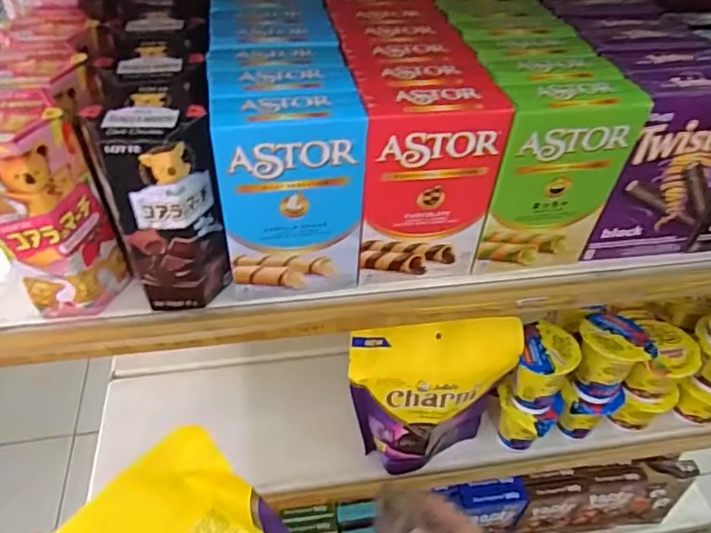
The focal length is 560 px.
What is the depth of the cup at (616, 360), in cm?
57.6
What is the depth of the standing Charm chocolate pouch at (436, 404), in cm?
55.5
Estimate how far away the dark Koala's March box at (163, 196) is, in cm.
35.0
